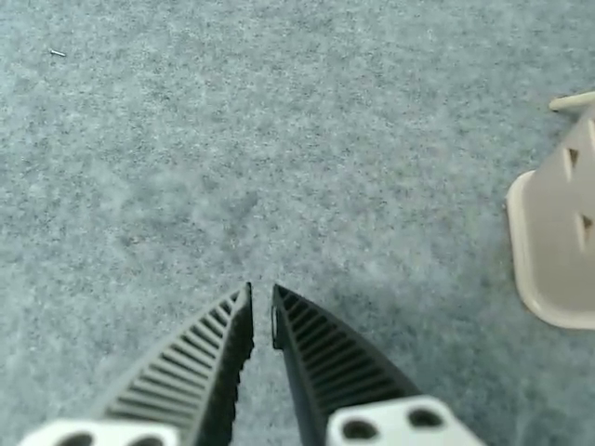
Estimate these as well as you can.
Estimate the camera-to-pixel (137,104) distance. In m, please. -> From the viewpoint of this photo, pixel (137,104) is 0.193 m away.
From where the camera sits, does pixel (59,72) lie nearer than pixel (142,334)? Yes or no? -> No.
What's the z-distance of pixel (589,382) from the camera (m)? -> In camera coordinates, pixel (589,382) has a depth of 0.145 m.
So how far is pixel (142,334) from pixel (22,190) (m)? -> The actual distance between pixel (142,334) and pixel (22,190) is close to 0.080 m.
